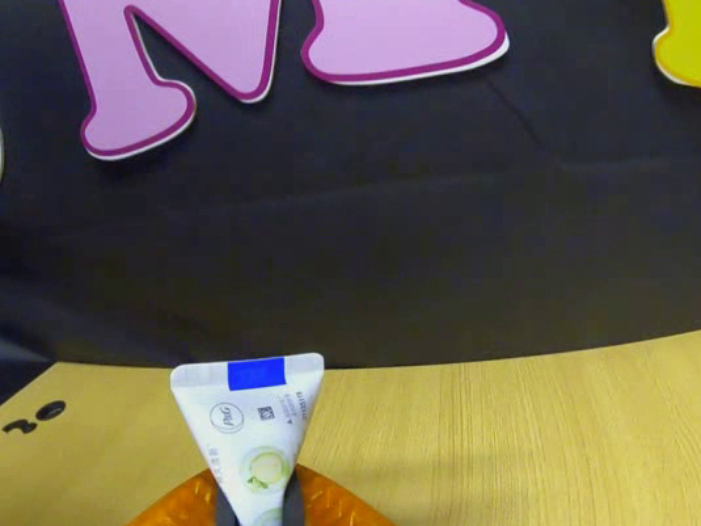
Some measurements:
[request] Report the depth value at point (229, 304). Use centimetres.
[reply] 44.3
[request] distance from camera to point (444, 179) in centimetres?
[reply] 33.3
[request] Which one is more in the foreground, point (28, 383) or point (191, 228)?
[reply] point (191, 228)
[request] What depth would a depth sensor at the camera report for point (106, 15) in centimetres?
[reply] 26.5
